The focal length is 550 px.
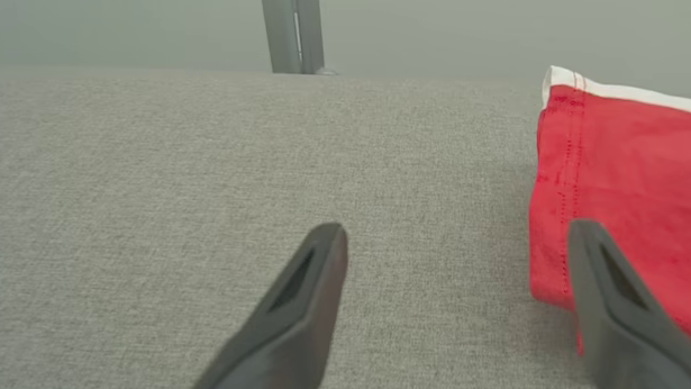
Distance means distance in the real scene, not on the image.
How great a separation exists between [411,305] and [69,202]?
0.187m

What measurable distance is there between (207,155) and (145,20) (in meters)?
0.470

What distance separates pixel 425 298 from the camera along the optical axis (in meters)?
0.236

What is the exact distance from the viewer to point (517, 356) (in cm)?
21.0

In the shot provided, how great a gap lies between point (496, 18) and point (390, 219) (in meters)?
0.461

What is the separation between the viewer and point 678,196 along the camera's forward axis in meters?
0.200

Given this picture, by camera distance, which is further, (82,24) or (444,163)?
(82,24)

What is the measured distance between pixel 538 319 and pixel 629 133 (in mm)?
89

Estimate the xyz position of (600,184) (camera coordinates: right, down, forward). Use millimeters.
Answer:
(102, -4, 209)

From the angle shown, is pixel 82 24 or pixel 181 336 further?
pixel 82 24

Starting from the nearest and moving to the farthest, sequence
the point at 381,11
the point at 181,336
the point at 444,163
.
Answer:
the point at 181,336
the point at 444,163
the point at 381,11

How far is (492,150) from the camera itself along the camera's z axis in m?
0.331

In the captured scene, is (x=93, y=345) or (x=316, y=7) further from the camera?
(x=316, y=7)

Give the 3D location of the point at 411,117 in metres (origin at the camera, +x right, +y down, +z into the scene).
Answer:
(0.044, -0.051, 0.368)

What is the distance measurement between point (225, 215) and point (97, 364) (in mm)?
92

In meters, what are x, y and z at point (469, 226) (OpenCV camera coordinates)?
(0.062, 0.016, 0.272)

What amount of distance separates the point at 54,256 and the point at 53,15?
1.887 feet

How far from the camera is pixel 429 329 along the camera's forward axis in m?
0.222

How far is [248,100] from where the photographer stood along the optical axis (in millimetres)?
395

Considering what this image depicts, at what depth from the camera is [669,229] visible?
19.4 centimetres

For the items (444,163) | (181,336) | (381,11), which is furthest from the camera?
(381,11)

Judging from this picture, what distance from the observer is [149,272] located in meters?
0.256

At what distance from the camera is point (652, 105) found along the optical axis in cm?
23.8
